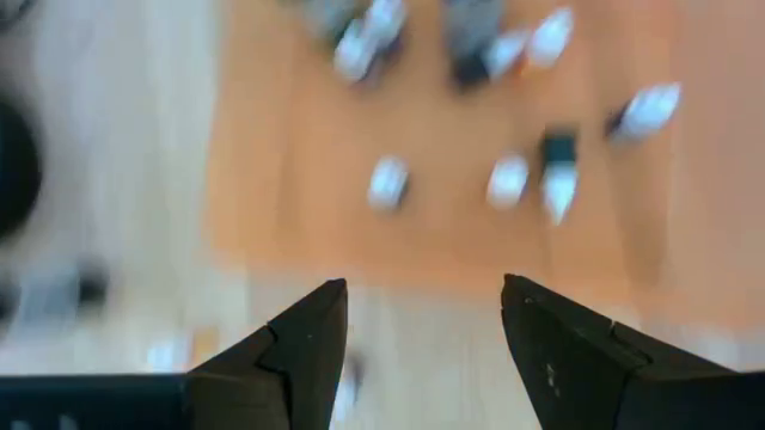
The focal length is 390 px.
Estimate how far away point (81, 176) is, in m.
0.273
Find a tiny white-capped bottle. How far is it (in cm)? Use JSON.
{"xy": [508, 178], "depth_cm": 20.6}
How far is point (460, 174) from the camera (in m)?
0.234
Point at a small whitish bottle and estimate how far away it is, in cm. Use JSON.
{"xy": [641, 118], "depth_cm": 18.6}
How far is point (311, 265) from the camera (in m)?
0.246
